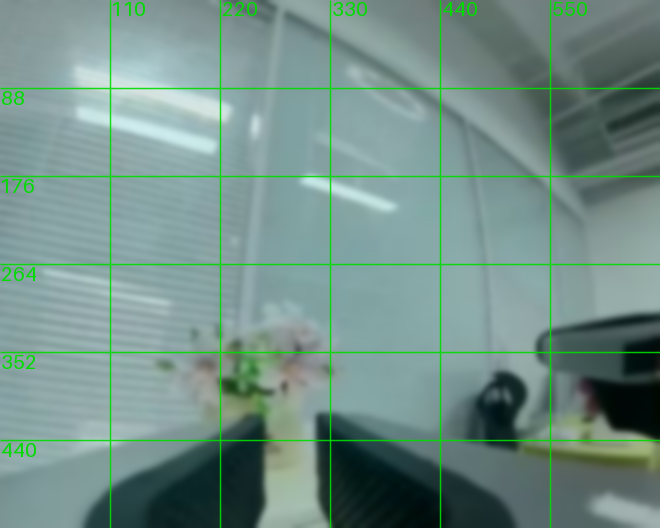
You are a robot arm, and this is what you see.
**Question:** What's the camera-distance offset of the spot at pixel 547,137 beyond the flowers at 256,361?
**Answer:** around 219.6 centimetres

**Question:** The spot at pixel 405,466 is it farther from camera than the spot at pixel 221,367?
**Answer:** no

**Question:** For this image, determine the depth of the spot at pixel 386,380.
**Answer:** around 92.7 centimetres

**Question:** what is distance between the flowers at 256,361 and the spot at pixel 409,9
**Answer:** around 208.3 centimetres

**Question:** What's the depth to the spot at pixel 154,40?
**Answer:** around 70.3 centimetres

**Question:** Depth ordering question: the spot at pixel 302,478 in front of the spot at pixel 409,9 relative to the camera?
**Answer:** yes

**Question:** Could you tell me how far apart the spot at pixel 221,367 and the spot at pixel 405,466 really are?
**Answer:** around 25.6 centimetres

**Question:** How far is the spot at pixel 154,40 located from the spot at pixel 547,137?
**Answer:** around 304.5 centimetres

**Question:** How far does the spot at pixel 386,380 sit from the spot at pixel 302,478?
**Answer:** around 67.6 centimetres

